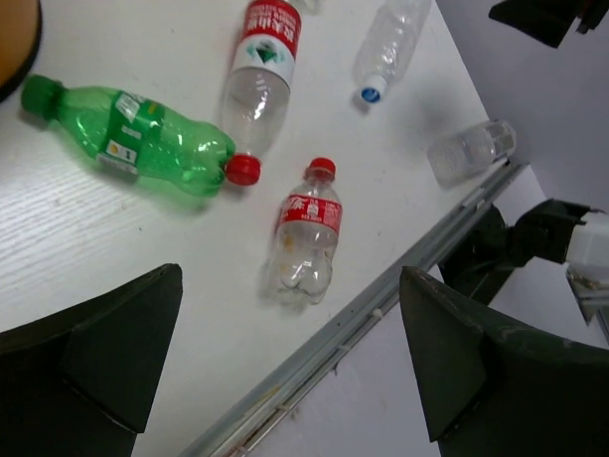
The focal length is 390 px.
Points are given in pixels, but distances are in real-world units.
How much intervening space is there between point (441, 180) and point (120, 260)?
47.0 cm

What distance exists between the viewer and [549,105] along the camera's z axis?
70.2 centimetres

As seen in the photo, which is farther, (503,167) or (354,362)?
(503,167)

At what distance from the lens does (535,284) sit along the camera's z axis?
706 millimetres

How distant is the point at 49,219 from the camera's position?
0.297 meters

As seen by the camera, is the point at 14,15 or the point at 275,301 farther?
the point at 275,301

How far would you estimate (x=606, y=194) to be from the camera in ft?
2.333

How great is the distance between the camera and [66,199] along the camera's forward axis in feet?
1.002

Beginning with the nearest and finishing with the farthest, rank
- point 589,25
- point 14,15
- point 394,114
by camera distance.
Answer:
point 14,15 → point 589,25 → point 394,114

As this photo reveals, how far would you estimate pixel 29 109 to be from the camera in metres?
0.290

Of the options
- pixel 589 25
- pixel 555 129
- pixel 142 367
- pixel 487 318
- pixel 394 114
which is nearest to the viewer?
pixel 487 318

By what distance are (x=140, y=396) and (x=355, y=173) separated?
414mm

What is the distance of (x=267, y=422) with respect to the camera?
0.366m

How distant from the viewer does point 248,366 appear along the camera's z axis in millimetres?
367

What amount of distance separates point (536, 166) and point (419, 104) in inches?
13.03

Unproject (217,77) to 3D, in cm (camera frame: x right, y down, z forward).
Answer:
(-9.1, -15.7, 40.5)

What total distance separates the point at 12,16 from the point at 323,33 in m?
0.351

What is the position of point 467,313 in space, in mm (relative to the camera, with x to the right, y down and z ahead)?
(39, 21, 94)

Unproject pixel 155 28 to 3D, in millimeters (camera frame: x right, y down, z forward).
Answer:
(-145, -195, 376)

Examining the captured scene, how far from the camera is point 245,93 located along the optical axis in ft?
1.204

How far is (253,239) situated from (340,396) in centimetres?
19.1

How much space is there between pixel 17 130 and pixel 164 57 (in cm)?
14.8

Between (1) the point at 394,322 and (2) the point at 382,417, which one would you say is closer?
(2) the point at 382,417
